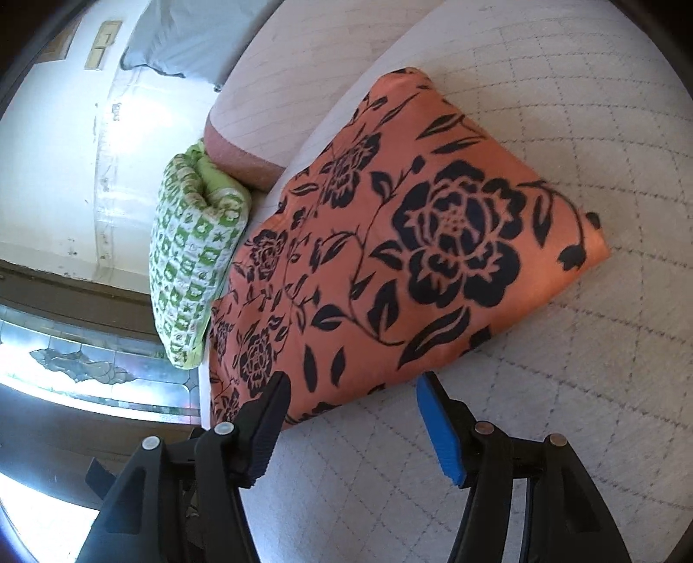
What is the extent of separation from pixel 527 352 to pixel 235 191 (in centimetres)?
50.4

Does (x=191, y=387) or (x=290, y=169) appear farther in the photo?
(x=191, y=387)

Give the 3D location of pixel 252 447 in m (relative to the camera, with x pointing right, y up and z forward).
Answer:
(-0.030, -0.044, 0.069)

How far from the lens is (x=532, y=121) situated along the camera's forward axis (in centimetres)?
10.5

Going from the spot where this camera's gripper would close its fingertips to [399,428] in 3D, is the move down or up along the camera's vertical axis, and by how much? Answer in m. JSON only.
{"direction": "down", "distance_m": 0.040}

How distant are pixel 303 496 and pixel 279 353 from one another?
0.146m

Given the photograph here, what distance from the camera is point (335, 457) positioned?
0.610 feet

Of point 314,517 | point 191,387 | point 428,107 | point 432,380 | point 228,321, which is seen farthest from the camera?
point 191,387

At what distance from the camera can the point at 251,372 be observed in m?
0.269

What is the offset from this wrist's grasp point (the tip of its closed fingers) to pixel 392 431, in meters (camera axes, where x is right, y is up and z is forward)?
(0.025, -0.044, 0.024)

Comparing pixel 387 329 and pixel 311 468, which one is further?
pixel 311 468

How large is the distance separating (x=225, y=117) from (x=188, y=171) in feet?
0.569

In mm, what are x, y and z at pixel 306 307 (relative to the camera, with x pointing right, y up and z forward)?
(-33, -3, 195)

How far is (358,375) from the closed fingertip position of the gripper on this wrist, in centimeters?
2.1

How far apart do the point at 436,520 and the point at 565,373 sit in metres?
0.106

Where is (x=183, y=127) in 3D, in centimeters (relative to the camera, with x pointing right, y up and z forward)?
(-49.2, 51.6, 53.3)

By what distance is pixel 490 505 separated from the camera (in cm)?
4.2

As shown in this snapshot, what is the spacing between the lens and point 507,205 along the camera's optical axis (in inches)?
3.48

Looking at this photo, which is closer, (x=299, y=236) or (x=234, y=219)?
(x=299, y=236)

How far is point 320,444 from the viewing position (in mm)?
205

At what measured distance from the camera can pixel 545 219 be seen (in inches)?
3.04

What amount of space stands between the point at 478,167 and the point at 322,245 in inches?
4.91

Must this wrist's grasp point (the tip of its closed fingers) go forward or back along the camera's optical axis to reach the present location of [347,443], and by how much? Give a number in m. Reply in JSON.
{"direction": "forward", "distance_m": 0.051}

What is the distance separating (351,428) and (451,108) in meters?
0.225

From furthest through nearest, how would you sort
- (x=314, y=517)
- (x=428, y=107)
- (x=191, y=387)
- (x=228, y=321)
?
(x=191, y=387) > (x=228, y=321) > (x=314, y=517) > (x=428, y=107)

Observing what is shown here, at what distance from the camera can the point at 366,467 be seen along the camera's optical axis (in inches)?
6.30

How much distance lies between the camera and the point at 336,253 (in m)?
0.177
